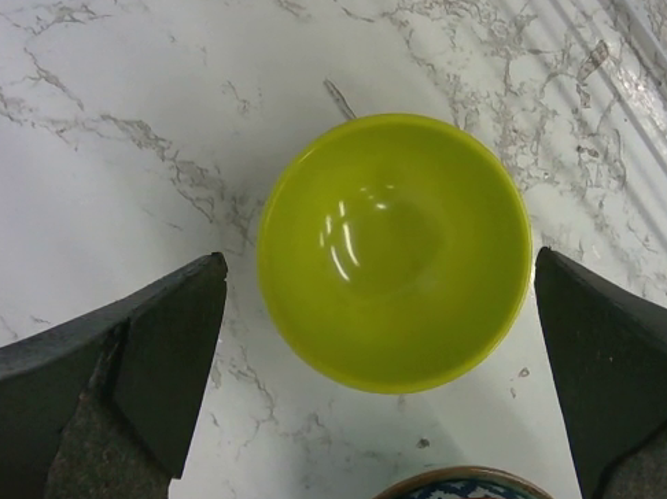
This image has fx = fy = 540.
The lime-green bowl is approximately 109 mm in width.
